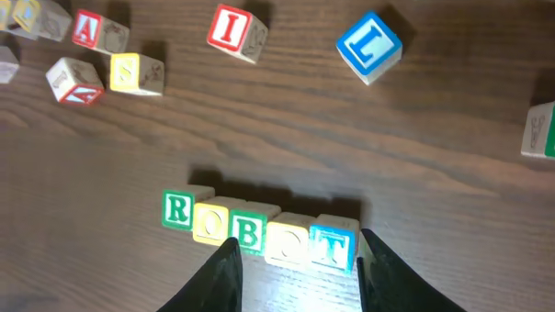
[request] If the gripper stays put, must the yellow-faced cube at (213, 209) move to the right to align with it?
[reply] yes
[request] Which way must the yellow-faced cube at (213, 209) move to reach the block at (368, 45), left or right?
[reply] right
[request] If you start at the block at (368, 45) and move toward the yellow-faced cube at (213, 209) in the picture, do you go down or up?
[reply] down
